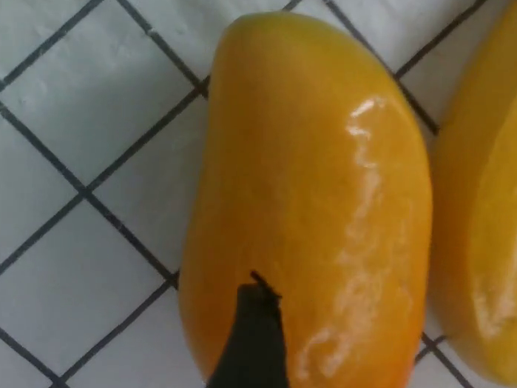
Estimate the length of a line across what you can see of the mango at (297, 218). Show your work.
Actual span ≈ 6.1 cm
Opposite edges: (194, 202), (430, 239)
Span in pixels = √((430 - 194)² + (239 - 202)²) = 239 px
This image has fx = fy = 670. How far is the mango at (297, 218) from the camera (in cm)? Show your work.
Depth = focal length · actual span / span in pixels = 670 · 6.1 / 239 = 17.1 cm
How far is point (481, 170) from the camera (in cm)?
19.0
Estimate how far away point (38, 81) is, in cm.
19.7
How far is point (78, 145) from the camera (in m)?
0.20
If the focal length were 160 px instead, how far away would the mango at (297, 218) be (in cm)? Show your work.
Depth = focal length · actual span / span in pixels = 160 · 6.1 / 239 = 4.1 cm
